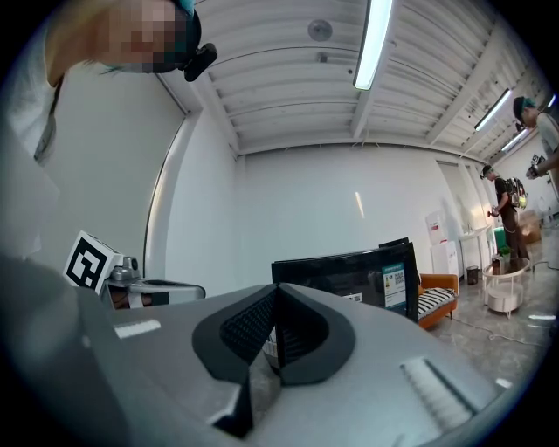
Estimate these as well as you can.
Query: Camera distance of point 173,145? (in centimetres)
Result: ~94.3 centimetres.
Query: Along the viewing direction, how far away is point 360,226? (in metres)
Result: ~1.520 metres.
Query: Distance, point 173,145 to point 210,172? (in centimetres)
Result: ~45.4 centimetres.
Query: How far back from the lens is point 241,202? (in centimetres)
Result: ~186.5 centimetres.
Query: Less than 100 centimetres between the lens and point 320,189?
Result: No.
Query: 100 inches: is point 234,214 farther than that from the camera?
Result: No.
